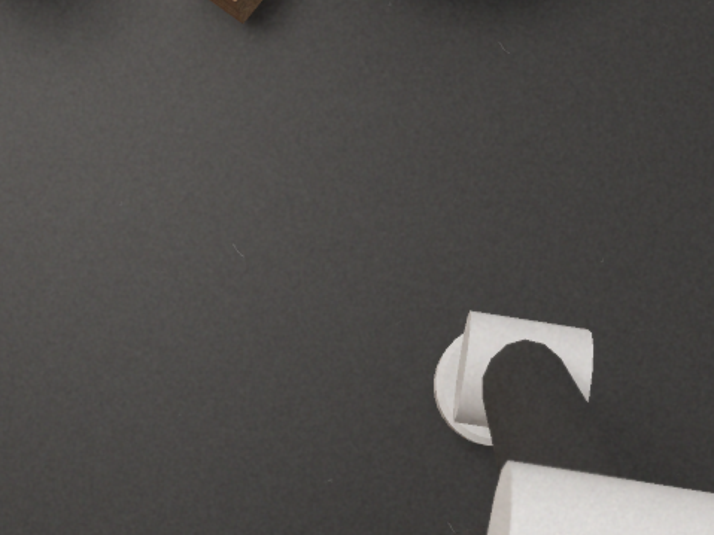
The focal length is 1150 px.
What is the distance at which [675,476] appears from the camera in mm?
691

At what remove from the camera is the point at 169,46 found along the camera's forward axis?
73.3 centimetres

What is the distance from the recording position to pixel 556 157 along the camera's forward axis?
0.719 metres

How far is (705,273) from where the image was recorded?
70.7 centimetres

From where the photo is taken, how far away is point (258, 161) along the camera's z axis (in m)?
0.722
